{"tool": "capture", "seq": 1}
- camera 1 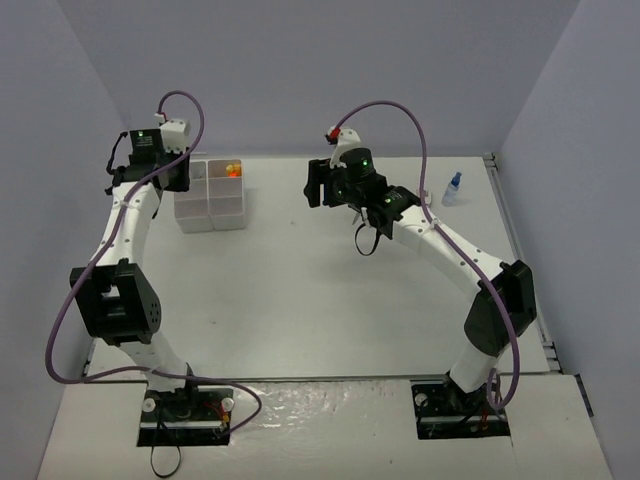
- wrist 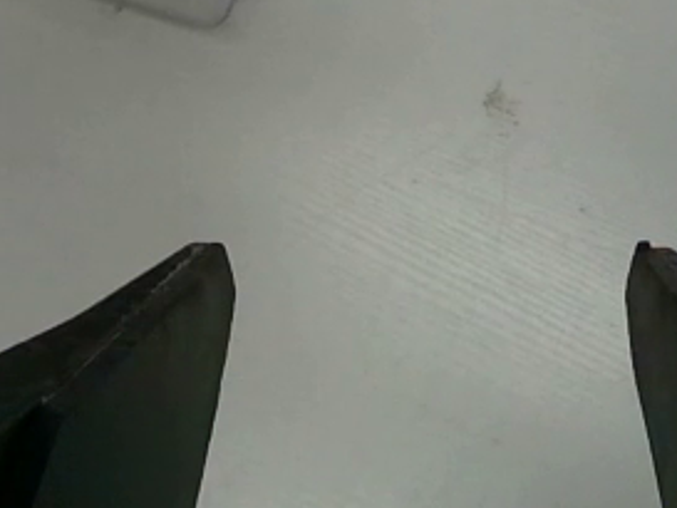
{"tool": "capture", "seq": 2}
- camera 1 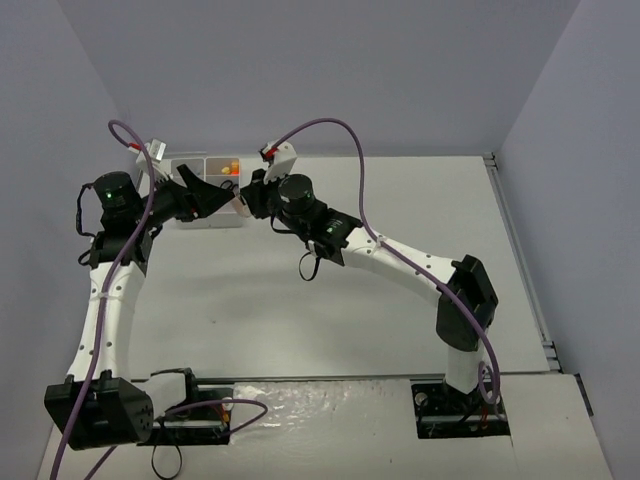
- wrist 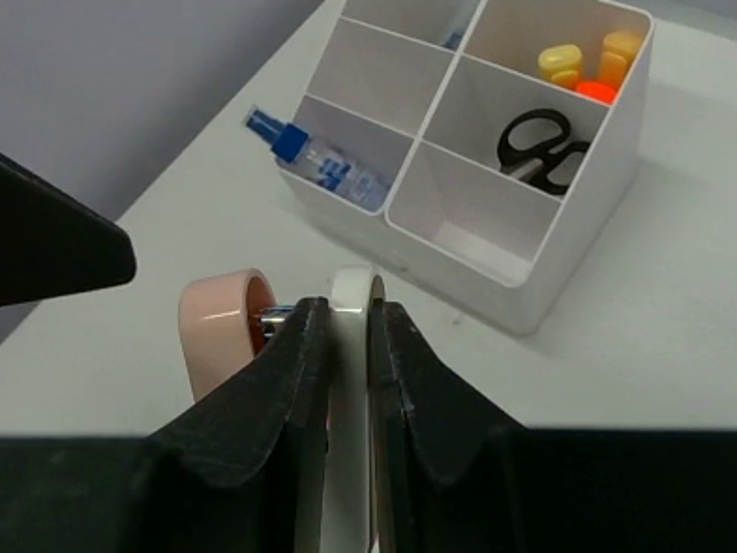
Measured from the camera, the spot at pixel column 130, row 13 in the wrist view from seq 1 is 18.3 inches away.
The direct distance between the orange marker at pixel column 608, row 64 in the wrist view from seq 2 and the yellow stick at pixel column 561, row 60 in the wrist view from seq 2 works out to 1.0 inches.
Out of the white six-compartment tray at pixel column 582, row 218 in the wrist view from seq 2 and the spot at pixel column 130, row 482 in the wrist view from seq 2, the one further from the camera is the white six-compartment tray at pixel column 582, row 218 in the wrist view from seq 2.
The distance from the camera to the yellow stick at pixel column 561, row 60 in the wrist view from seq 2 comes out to 15.4 inches.
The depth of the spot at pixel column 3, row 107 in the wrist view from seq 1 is 18.9 inches.
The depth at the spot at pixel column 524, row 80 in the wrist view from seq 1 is 15.7 inches.
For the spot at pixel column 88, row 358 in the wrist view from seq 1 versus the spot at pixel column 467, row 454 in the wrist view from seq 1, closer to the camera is the spot at pixel column 88, row 358 in the wrist view from seq 1.
